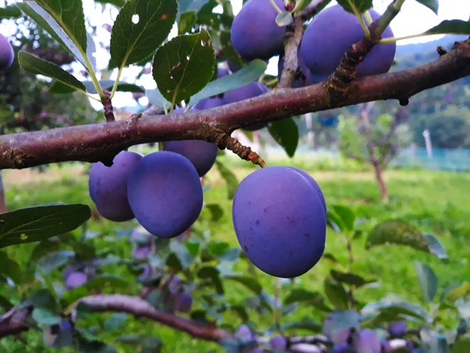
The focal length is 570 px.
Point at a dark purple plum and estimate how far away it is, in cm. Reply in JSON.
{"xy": [280, 221], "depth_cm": 22.9}
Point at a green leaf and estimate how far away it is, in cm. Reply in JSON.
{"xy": [231, 81], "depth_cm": 26.7}
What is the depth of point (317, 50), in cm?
26.6
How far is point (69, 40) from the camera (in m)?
0.248
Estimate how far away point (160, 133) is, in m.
0.228
